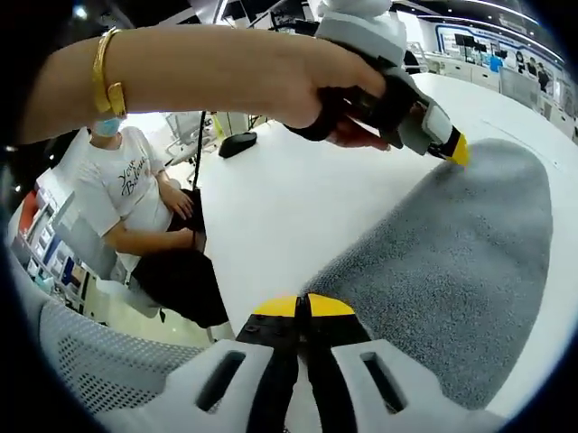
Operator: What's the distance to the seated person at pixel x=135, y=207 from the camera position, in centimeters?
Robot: 47.4 cm or so.
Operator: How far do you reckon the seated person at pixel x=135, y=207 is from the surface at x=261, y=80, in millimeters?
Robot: They're about 662 mm apart.
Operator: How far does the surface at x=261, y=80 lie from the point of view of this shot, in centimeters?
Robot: It's roughly 8.0 cm from the lens.
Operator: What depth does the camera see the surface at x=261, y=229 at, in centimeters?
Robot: That's 21.9 cm.
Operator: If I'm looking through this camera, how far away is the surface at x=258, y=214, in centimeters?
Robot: That's 23.9 cm.
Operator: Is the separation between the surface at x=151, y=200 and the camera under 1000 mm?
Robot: yep
